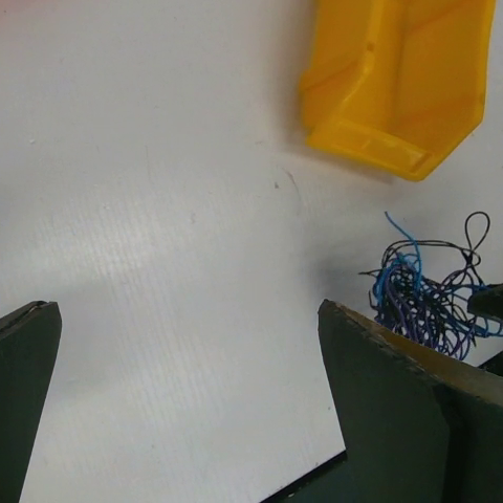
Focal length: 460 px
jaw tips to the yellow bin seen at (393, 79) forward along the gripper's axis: 11.9 inches
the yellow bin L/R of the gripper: Right
